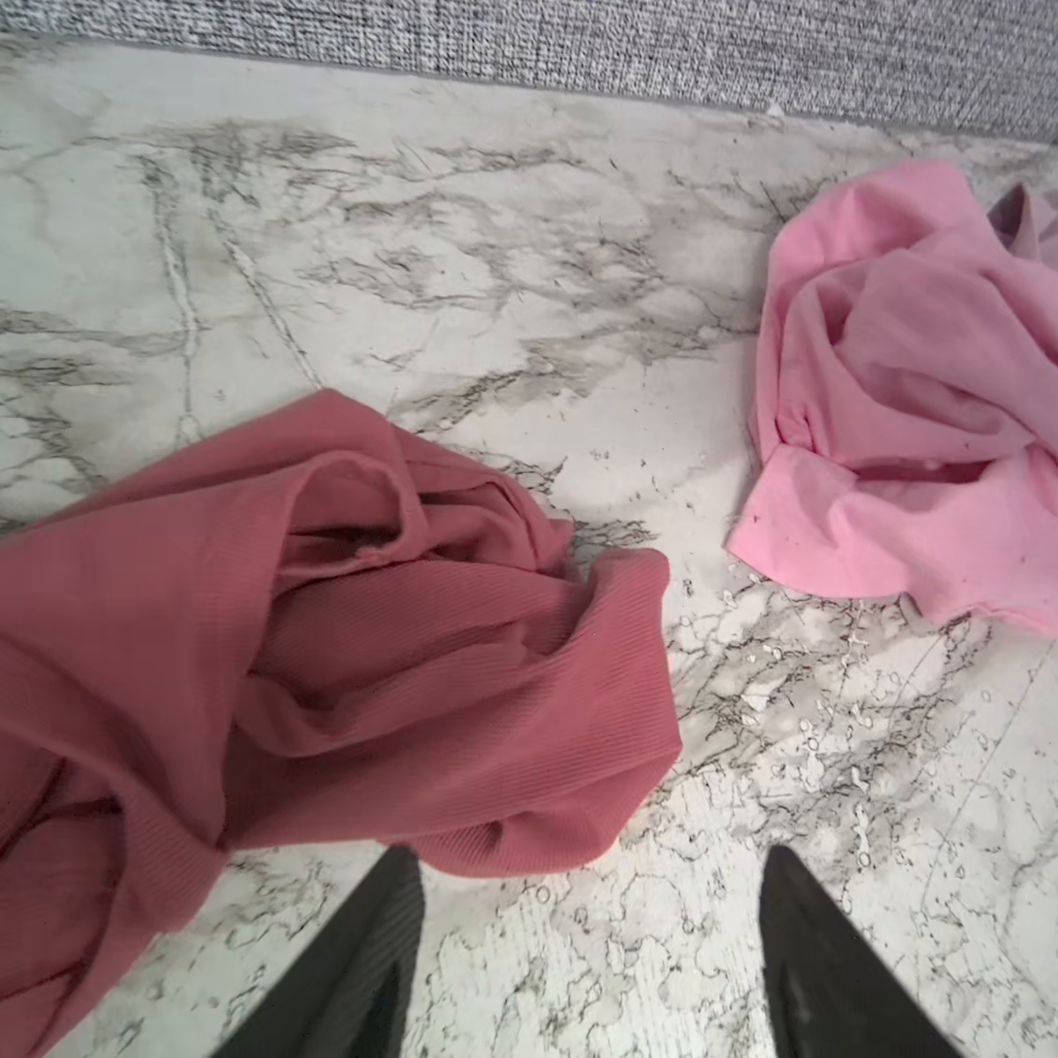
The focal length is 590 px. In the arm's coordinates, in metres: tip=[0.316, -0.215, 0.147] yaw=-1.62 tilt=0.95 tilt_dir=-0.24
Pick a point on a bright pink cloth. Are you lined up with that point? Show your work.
Bright pink cloth: at (957, 479)
Where the gripper would land if lowered vertically: (487, 869)
Offset right in the picture: about 0.203 m
Offset up in the picture: about 0.148 m
Picture right, in the arm's axes = (cos(yaw), sin(yaw)) = (cos(-1.62), sin(-1.62)) = (-0.049, -0.999)
Picture up, in the arm's axes = (-sin(yaw), cos(yaw)) = (0.999, -0.049)
Move = offset right * picture right + offset up * picture up = 0.203 * (-0.049, -0.999) + 0.148 * (0.999, -0.049) = (0.138, -0.210) m
Goal = tip + move = (0.316, -0.215) + (0.138, -0.210) = (0.454, -0.425) m
Length of the move = sqrt(0.138^2 + (-0.210)^2) = 0.251 m
Lined up (within 0.02 m)? 0.251 >= 0.02, so no
